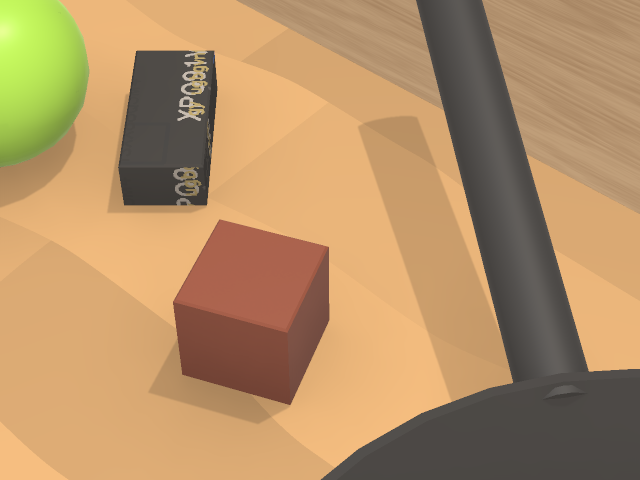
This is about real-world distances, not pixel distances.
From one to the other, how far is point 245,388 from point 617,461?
11.7 cm

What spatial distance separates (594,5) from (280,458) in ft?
5.270

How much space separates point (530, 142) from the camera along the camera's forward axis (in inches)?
69.05

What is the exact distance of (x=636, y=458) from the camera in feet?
1.317

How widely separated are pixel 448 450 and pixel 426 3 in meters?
0.163

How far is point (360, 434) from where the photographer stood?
0.437 m

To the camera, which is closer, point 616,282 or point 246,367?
point 246,367

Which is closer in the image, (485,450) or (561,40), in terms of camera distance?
(485,450)

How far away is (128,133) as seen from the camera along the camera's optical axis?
0.503 meters

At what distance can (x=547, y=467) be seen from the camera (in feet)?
1.313

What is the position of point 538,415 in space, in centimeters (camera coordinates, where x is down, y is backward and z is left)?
(4.9, -39.5, -6.1)

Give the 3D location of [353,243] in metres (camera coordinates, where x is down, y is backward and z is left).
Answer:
(0.001, -0.493, -0.012)

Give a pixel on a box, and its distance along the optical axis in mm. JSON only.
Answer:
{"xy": [169, 129], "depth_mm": 504}

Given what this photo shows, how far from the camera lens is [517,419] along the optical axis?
1.293 ft

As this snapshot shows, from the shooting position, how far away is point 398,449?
382 millimetres

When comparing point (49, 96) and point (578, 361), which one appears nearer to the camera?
point (578, 361)

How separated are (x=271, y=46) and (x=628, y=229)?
163 millimetres

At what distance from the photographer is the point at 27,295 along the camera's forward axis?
18.82 inches
